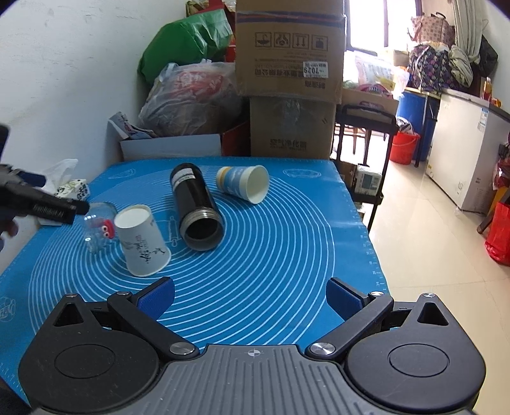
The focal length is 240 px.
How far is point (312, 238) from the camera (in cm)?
35.4
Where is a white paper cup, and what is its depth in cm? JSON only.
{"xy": [142, 244], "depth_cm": 27.2}
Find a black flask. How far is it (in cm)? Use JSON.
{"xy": [196, 209], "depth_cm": 31.0}
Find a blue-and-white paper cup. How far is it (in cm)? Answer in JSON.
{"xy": [243, 183], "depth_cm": 40.6}
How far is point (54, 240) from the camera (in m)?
0.353
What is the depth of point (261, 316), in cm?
24.8
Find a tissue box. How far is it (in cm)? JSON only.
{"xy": [72, 189], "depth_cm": 41.9}
